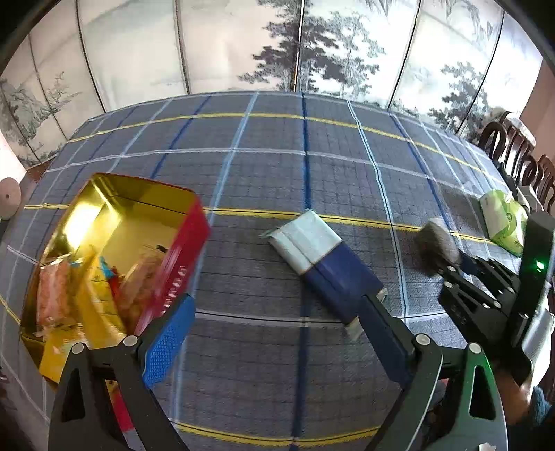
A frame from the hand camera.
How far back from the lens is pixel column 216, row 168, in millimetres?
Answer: Maybe 259 mm.
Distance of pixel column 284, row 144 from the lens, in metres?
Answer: 0.289 m or so.
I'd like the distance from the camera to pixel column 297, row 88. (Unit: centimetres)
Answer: Depth: 75.2 cm.
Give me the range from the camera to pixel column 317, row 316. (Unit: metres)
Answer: 0.173 m.
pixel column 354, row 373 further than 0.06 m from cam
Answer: yes
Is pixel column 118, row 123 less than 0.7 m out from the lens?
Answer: yes
